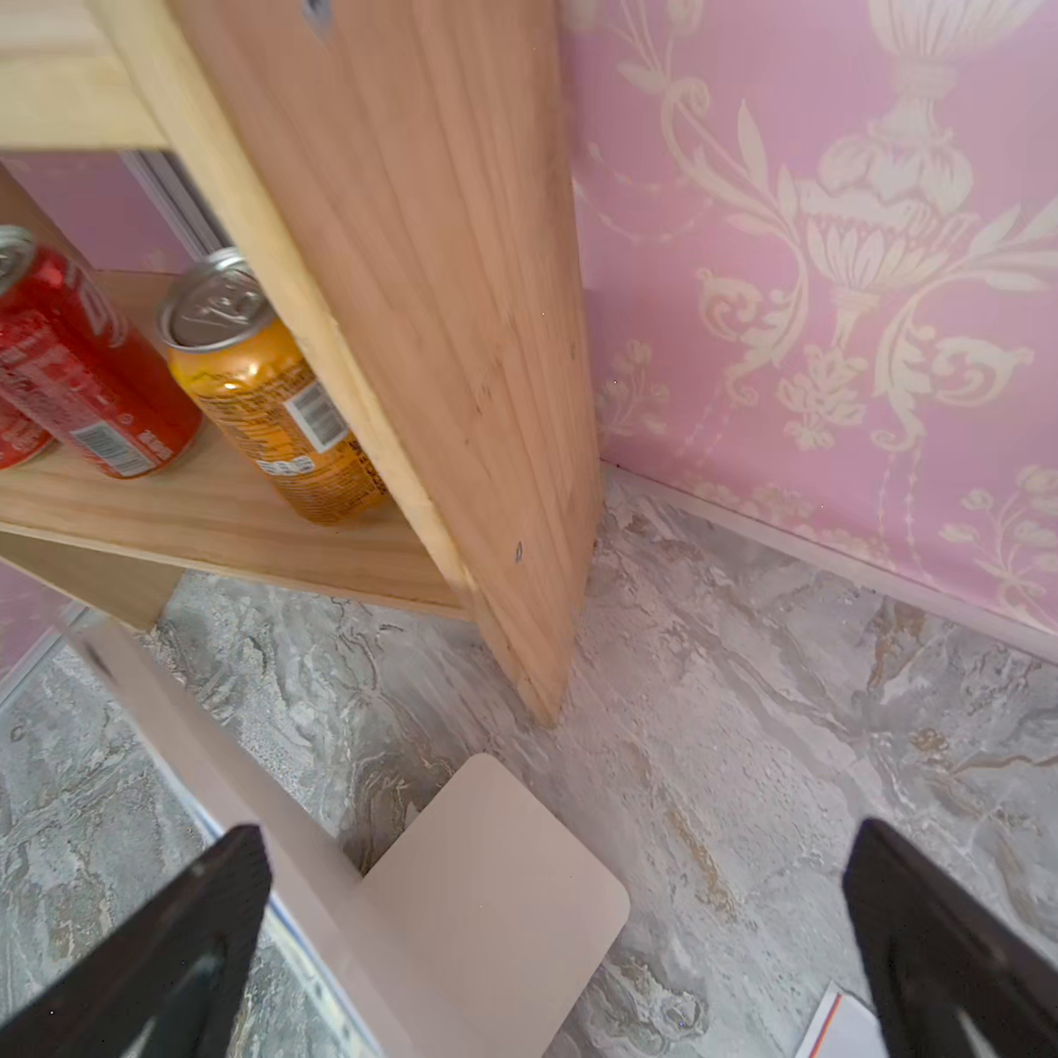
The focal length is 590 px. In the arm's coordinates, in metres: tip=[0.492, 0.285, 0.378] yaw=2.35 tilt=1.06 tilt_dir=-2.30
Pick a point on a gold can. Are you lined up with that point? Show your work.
Gold can: at (239, 365)
Where the gripper would land if lowered vertically: (613, 927)
Error right in the picture ~ -0.119 m
Error up in the picture ~ 0.151 m
Picture right, in the arm's axes = (cos(yaw), sin(yaw)) = (cos(2.35), sin(2.35)) = (-0.703, 0.711)
Picture up, in the arm's axes = (-sin(yaw), cos(yaw)) = (-0.711, -0.703)
Move = error right * picture right + error up * picture up = -0.119 * (-0.703, 0.711) + 0.151 * (-0.711, -0.703) = (-0.024, -0.191) m
New position = tip + move = (0.492, 0.285) + (-0.024, -0.191) = (0.468, 0.094) m
Length of the move = sqrt((-0.024)**2 + (-0.191)**2) = 0.193 m
Lined up (within 0.02 m)? 0.193 >= 0.02, so no
